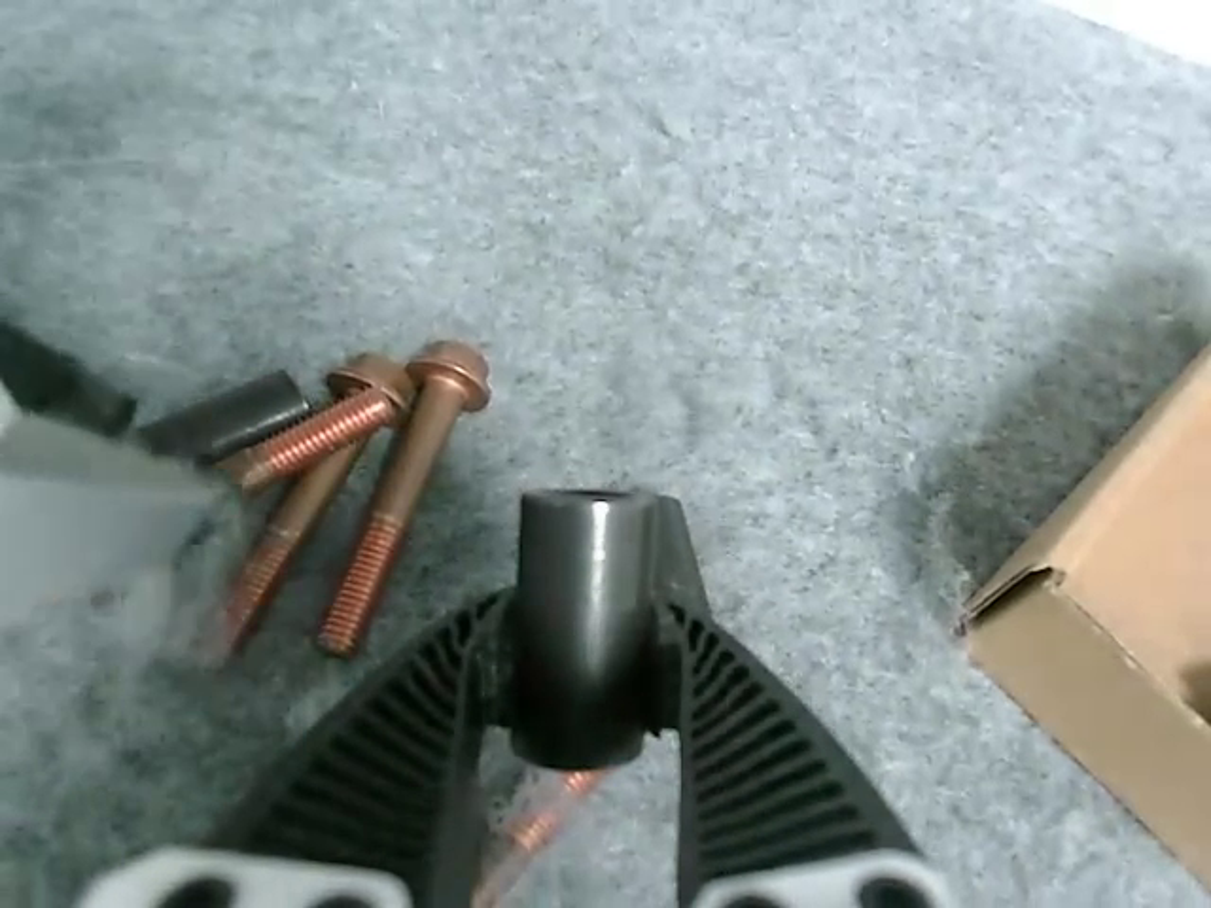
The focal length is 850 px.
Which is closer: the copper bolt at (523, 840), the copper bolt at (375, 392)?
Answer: copper bolt at (523, 840)
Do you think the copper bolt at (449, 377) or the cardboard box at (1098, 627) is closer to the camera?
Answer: cardboard box
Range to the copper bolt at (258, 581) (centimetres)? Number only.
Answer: 16.6
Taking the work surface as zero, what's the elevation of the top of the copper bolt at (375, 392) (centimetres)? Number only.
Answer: 1.5
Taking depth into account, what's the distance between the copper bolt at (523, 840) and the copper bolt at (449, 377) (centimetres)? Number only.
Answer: 9.6
